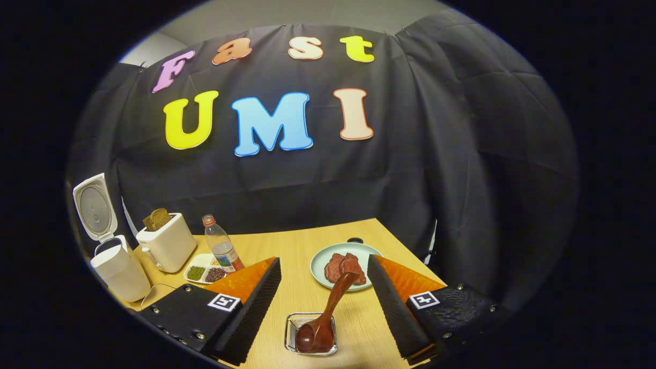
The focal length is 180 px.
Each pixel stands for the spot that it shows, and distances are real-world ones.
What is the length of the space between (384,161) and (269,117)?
569 mm

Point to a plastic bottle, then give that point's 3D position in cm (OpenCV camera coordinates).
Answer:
[223,250], at (-24.4, 17.6, 32.2)

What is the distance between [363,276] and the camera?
357 mm

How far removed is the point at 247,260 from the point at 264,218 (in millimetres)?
309

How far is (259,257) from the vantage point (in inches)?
18.59

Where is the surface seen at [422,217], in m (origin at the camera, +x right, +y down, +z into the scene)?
(0.455, 0.178, 0.727)

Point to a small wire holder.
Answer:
(292, 338)

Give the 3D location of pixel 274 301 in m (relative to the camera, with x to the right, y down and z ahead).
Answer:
(-0.121, 0.307, 0.298)

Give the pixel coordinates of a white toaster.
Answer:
(166, 241)

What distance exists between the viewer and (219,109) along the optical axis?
2.006 ft

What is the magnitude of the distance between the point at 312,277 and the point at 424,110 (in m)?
0.898

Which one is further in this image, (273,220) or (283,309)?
(273,220)

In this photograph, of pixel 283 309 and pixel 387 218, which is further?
pixel 387 218

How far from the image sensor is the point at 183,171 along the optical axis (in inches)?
24.51

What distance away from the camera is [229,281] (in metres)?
0.086

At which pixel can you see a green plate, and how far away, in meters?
(322, 261), 0.441 meters

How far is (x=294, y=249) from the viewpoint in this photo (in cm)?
52.5

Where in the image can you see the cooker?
(119, 269)

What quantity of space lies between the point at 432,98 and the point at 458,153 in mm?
322

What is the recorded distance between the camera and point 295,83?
0.661m

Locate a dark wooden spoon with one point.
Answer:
(330, 311)

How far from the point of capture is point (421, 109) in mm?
686
